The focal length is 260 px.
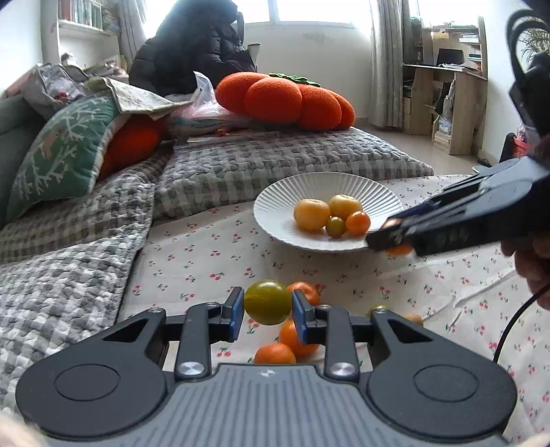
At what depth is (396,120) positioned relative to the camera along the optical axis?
81.21 inches

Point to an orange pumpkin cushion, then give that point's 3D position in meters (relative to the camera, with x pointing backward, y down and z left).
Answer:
[285,100], at (-0.493, -0.289, -0.041)

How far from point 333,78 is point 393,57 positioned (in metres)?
0.64

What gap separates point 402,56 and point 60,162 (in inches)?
103.64

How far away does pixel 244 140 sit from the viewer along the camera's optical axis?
21.94 inches

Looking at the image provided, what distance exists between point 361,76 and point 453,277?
2.47 metres

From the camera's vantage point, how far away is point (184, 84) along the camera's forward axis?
0.99 m

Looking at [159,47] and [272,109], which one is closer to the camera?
[272,109]

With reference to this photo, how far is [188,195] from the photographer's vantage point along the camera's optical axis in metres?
0.43

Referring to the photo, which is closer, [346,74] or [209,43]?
[209,43]

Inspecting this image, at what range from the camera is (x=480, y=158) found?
57.68 inches

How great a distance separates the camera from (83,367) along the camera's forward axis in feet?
0.17

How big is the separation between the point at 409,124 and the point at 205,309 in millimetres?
2605

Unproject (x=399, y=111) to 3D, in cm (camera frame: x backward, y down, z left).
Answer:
(-200.5, -118.2, -126.4)

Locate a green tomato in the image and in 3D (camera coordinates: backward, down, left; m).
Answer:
(267,302), at (-0.142, 0.038, 0.000)

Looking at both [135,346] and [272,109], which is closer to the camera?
[135,346]

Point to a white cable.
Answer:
[481, 289]

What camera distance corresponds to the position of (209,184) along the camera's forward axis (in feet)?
1.43

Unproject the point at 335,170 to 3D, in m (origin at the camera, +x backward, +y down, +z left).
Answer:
(-0.465, -0.124, -0.130)

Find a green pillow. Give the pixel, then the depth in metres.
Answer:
[58, 155], 0.363 metres

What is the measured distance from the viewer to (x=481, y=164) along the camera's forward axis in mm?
1432
